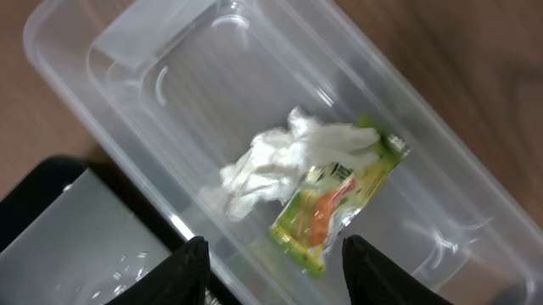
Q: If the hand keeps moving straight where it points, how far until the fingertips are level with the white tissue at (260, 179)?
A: 107 mm.
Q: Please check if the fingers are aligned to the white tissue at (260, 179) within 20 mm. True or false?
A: False.
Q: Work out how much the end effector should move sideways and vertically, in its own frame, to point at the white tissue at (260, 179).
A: Left: 9 mm; down: 37 mm.
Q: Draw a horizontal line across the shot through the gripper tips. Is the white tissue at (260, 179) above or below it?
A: Above.
